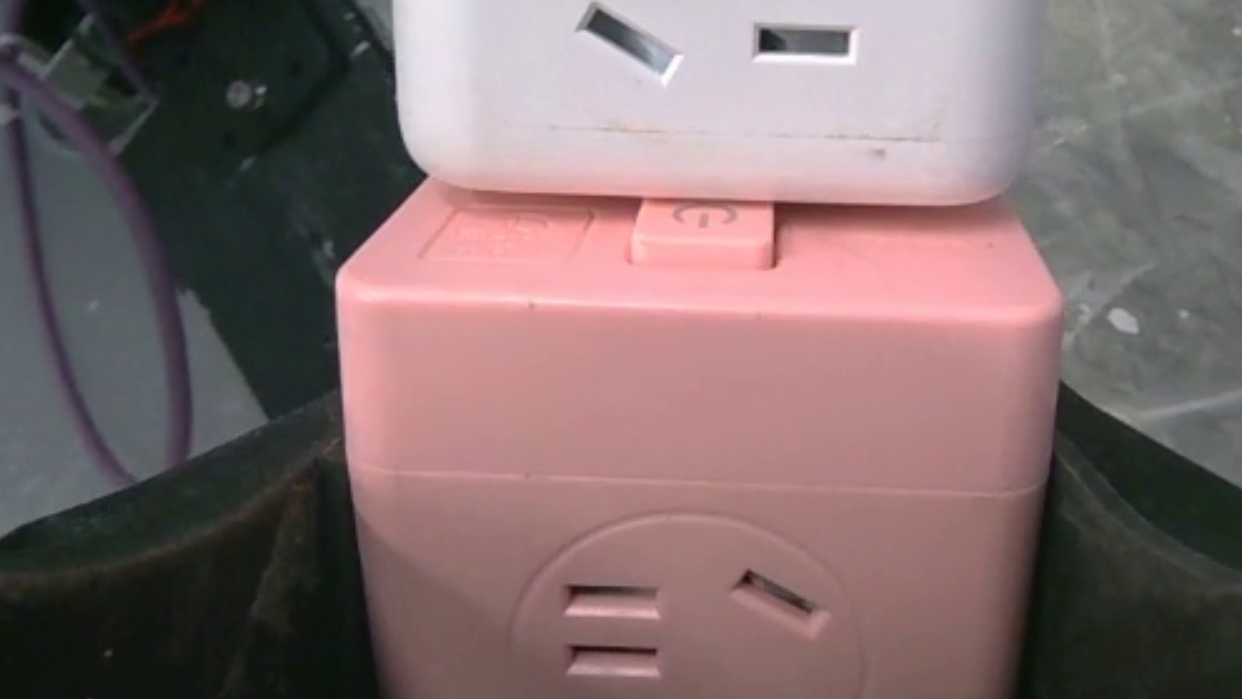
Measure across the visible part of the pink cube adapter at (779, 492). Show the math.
True size ≈ 5.6 cm
Endpoints: (354, 492), (1040, 492)
Size in the image = 1040 - 354 = 686 px
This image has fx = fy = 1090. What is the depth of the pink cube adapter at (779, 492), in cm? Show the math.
Distance = focal length × true size / size in the image = 1090 × 5.6 / 686 = 8.9 cm
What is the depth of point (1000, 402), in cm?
8.6
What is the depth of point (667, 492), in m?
0.089
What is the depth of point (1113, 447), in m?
0.095
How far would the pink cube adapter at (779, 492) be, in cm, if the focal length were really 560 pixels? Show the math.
Distance = focal length × true size / size in the image = 560 × 5.6 / 686 = 4.6 cm
